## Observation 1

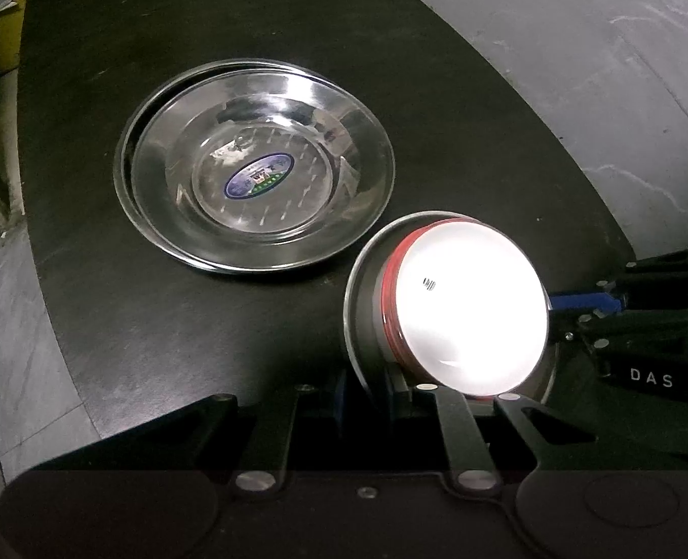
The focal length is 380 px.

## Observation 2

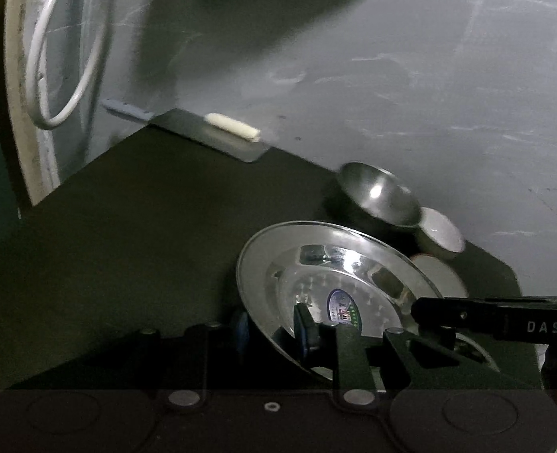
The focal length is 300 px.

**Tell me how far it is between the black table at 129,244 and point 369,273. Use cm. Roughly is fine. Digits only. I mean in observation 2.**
21

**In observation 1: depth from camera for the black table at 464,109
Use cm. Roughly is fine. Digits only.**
34

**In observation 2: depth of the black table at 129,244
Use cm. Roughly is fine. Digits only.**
26

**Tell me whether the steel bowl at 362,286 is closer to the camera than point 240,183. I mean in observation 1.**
Yes

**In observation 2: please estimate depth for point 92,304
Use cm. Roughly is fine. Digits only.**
20

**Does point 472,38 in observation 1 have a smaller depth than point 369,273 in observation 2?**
No

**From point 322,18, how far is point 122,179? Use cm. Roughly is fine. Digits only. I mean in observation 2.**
33

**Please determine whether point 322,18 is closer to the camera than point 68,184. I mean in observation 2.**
No

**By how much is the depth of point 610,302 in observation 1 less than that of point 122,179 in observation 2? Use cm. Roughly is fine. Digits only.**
13

